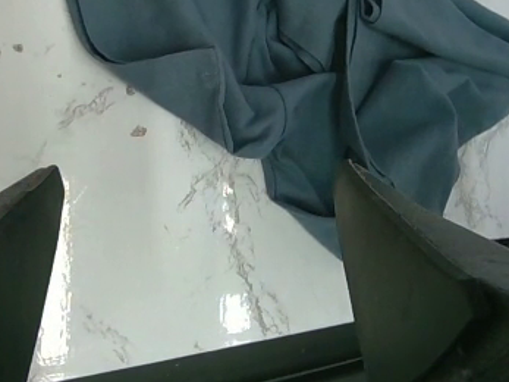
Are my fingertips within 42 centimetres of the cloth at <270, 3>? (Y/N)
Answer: Y.
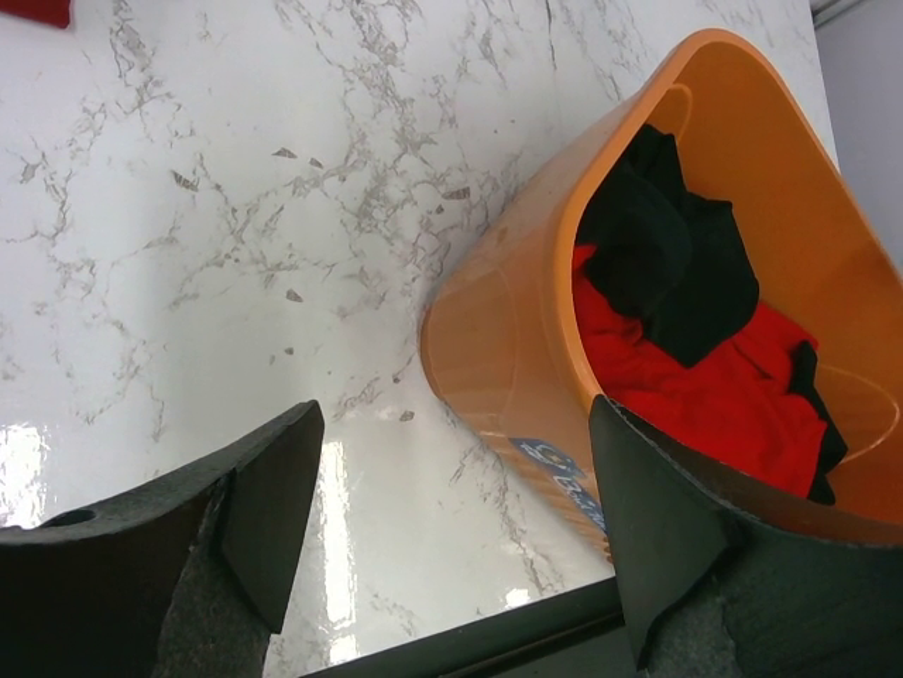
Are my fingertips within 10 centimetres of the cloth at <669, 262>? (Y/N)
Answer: N.
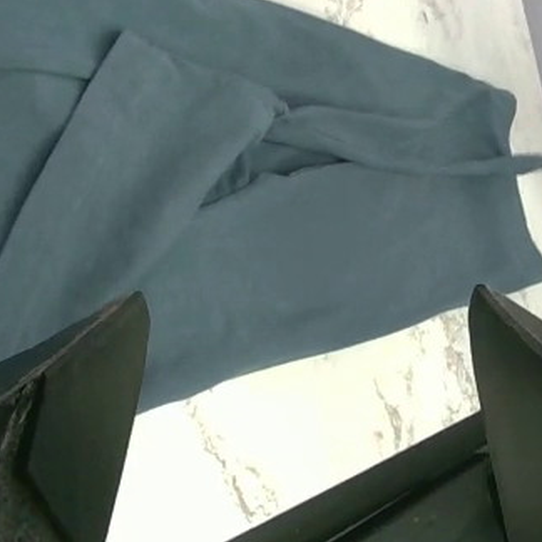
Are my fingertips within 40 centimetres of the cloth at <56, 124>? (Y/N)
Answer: Y.
